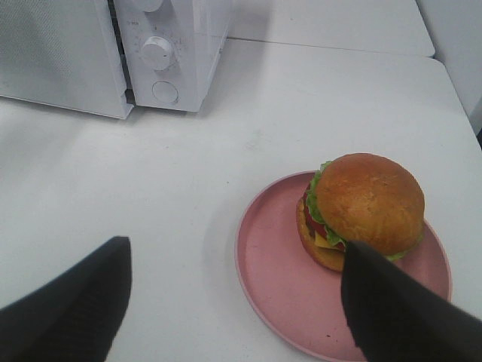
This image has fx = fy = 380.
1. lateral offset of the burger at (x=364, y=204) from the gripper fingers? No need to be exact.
11 cm right.
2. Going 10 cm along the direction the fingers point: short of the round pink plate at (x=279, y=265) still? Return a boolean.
True
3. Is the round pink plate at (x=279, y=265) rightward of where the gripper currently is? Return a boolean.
True
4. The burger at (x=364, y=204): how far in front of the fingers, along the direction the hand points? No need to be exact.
18 cm.
